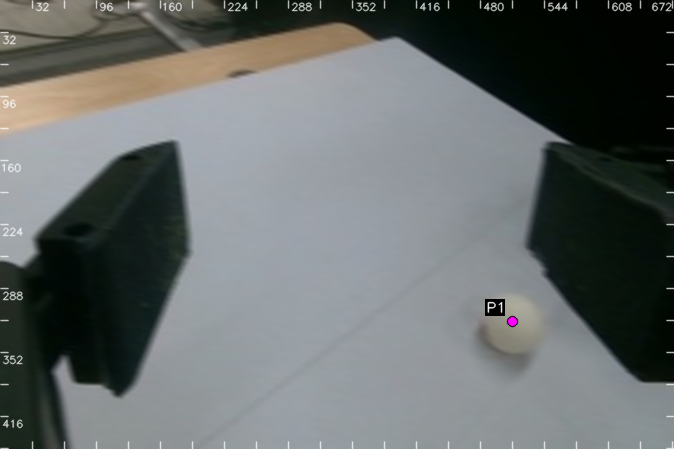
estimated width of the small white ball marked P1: 40mm
